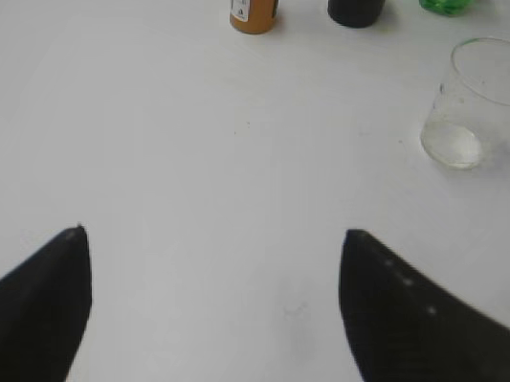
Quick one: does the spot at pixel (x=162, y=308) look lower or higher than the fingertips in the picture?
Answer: In the picture, the spot at pixel (x=162, y=308) appears lower than the fingertips.
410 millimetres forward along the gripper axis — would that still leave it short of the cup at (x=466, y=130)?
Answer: No.
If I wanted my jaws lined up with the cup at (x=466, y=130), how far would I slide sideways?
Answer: Looks like 190 millimetres right.
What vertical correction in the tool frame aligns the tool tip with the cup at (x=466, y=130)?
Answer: The gripper should go 45 millimetres down.
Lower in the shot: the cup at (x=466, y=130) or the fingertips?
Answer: In the shot, the fingertips appear lower than the cup at (x=466, y=130).
